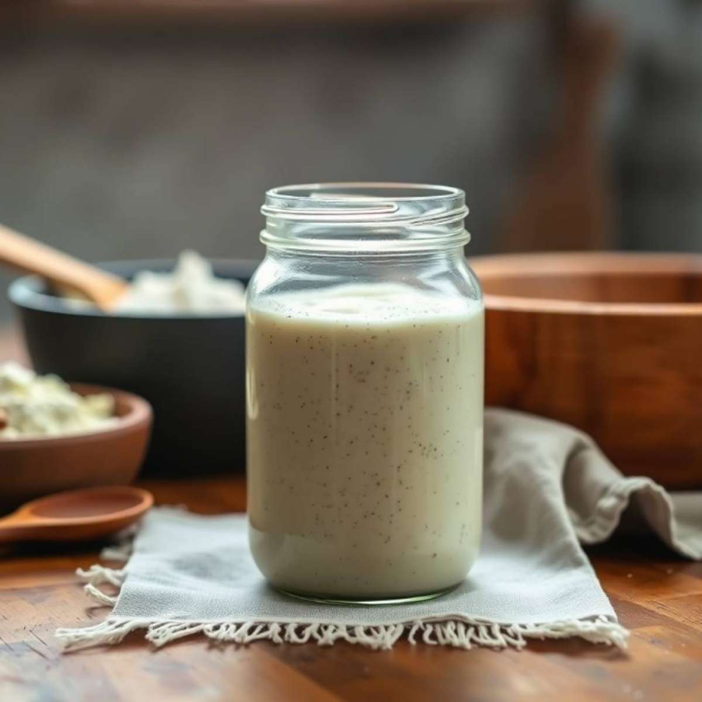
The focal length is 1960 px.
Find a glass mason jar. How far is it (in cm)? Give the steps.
Position in the image: (364, 393)
Edges: (364, 185), (364, 601)
Size in the image = 601 - 185 = 416 px
True size ≈ 14.2 cm
Depth = focal length × true size / size in the image = 1960 × 14.2 / 416 = 66.9 cm
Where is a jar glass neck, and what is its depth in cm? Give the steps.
Position in the image: (365, 219)
Edges: (267, 219), (464, 216)
Size in the image = √((464 - 267)² + (219 - 216)²) = 197 px
True size ≈ 6.8 cm
Depth = focal length × true size / size in the image = 1960 × 6.8 / 197 = 67.7 cm
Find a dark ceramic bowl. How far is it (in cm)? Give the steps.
Position in the image: (152, 365)
Edges: (15, 281), (243, 422)
Size in the image = √((243 - 15)² + (422 - 281)²) = 268 px
True size ≈ 11.8 cm
Depth = focal length × true size / size in the image = 1960 × 11.8 / 268 = 86.3 cm
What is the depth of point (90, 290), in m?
0.920
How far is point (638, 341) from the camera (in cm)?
77.7
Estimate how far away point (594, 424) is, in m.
0.788
